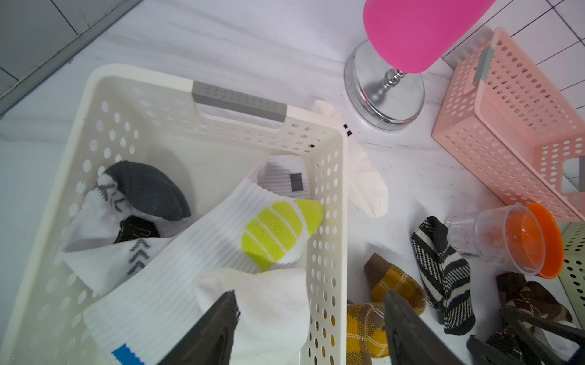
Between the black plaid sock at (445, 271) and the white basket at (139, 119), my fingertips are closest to the white basket.
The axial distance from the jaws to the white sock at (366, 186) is 18.6 cm.
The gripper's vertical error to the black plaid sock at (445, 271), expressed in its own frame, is 13.9 cm down.
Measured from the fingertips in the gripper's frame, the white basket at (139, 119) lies 15.2 cm to the left, 5.1 cm up and 13.3 cm forward.
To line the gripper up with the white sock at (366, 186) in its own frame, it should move 8.8 cm to the right and 4.3 cm down.
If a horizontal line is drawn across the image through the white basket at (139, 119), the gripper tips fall below it.
